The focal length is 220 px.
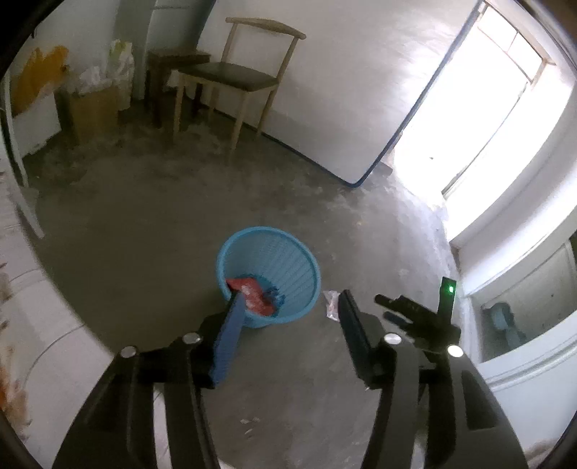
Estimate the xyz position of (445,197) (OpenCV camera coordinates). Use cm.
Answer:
(177.8, -51.2, 201.2)

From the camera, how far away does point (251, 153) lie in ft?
3.694

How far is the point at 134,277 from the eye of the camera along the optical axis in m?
0.571

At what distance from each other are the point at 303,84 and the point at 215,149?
1.916ft

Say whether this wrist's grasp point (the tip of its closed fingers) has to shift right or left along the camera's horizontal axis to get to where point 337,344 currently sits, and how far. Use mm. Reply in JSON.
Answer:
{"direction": "right", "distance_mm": 171}

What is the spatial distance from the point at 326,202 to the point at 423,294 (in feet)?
2.375

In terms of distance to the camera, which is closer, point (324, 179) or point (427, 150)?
point (324, 179)

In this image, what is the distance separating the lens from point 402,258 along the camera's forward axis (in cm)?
109.7

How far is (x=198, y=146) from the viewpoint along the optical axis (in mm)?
1014

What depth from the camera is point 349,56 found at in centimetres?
77.8

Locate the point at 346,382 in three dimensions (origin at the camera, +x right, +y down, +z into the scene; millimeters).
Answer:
(195, 472, 624)

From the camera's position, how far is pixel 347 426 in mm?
527

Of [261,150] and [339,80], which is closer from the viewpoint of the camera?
[339,80]

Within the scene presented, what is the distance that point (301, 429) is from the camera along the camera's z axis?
48.9 centimetres

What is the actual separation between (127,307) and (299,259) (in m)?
0.540

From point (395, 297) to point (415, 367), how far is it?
0.990 m

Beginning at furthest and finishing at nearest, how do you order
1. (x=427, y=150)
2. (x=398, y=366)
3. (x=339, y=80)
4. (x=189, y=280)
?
(x=427, y=150) > (x=339, y=80) > (x=189, y=280) > (x=398, y=366)

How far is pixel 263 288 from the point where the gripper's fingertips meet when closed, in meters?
0.588

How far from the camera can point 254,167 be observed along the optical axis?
1066 mm

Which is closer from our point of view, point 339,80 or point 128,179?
point 128,179

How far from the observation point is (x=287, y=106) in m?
1.073

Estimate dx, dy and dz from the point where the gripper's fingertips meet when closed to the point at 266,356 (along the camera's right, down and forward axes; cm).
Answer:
(-6.5, 30.4, 47.0)

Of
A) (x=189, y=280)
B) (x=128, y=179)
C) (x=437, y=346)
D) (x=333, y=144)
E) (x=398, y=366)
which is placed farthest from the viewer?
(x=333, y=144)

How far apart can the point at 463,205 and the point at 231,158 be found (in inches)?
79.67

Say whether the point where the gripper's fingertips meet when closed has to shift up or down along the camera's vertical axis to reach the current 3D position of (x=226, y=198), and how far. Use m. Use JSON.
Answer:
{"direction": "up", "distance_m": 0.218}

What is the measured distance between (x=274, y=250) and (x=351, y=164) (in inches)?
32.98

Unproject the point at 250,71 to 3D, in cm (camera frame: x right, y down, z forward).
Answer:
(-18.5, -84.3, 84.0)
